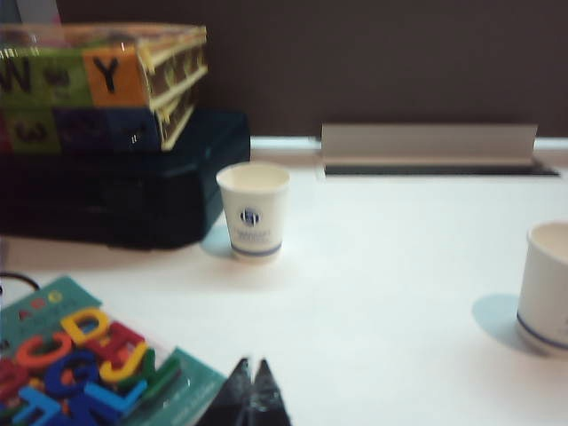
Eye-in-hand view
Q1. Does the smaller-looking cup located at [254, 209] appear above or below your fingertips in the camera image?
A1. above

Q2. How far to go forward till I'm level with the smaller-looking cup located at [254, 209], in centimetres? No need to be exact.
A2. about 27 centimetres

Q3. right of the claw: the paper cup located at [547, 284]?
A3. yes

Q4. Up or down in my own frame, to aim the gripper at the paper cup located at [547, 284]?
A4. down

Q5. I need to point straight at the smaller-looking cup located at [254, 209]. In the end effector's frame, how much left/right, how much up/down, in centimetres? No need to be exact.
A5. 3 centimetres left, 10 centimetres down

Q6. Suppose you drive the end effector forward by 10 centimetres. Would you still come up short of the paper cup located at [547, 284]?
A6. yes

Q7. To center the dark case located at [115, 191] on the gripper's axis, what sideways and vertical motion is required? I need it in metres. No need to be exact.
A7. 0.17 metres left, 0.10 metres down

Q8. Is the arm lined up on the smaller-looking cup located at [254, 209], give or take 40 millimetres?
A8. no

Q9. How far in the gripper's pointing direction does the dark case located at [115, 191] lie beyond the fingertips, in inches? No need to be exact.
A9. about 12 inches

